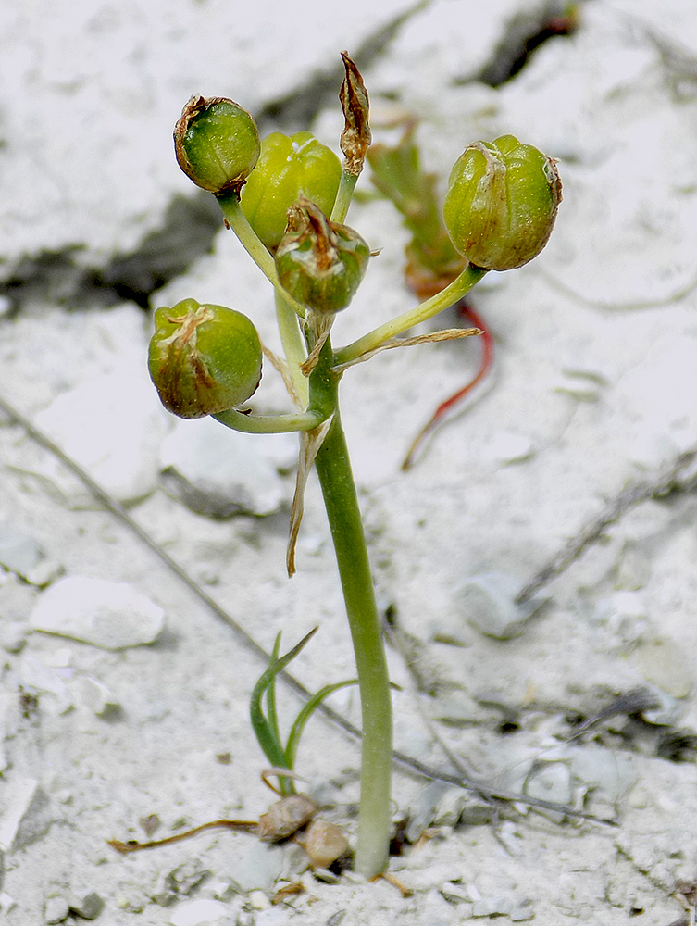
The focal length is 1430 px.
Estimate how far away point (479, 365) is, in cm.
20.5
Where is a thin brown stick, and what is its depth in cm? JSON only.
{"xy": [186, 834], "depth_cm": 15.1}
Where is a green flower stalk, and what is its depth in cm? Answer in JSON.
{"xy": [310, 364], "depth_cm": 11.9}
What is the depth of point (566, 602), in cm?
17.6
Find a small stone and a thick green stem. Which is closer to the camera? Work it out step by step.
Small stone: at (98, 613), depth ≈ 16.9 cm
Thick green stem: at (363, 650), depth ≈ 13.6 cm
Depths: 13.6 < 16.9
Closer to the camera: thick green stem
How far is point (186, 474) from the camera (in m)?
0.187
